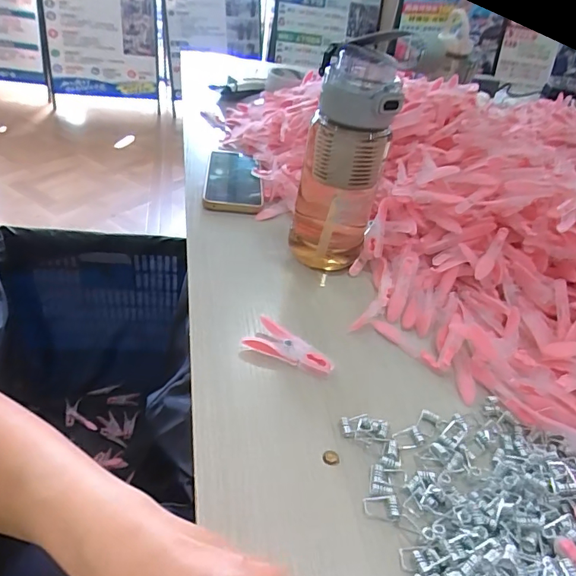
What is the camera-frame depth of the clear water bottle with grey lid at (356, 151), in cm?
45.7
